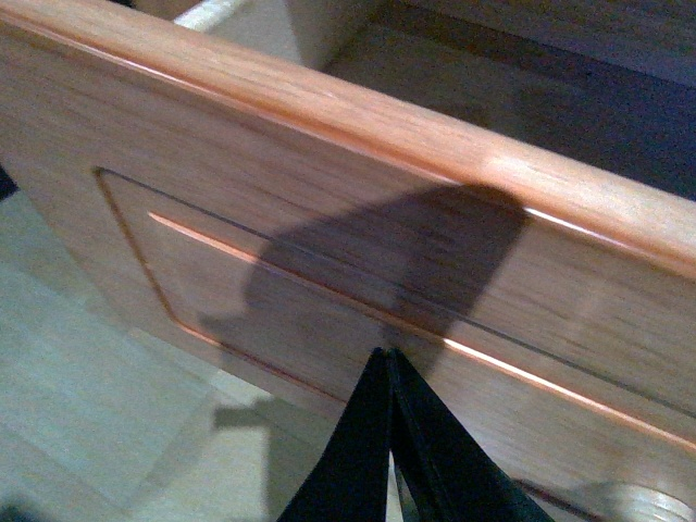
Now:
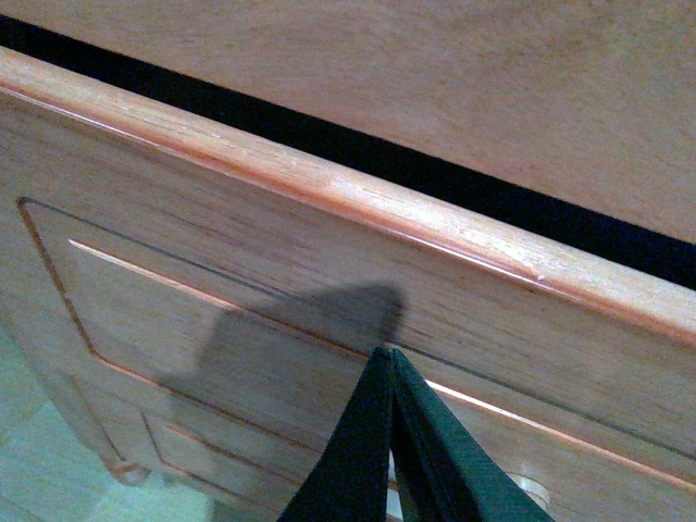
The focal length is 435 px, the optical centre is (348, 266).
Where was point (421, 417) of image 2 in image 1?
on the gripper
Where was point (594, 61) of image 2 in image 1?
out of view
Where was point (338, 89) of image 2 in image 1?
out of view
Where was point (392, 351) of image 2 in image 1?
on the gripper
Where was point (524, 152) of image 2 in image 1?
out of view
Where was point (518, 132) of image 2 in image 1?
out of view
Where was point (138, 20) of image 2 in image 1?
out of view
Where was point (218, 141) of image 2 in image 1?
moved
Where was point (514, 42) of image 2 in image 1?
out of view
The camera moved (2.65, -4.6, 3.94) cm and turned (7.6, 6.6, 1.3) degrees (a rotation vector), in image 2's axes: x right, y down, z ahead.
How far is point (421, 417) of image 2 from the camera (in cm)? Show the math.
Match in image 1: it moves with the camera, so can't triangulate
Depth: about 7.6 cm
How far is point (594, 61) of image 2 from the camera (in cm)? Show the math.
Match in image 1: out of view, so can't triangulate
Depth: about 6.6 cm
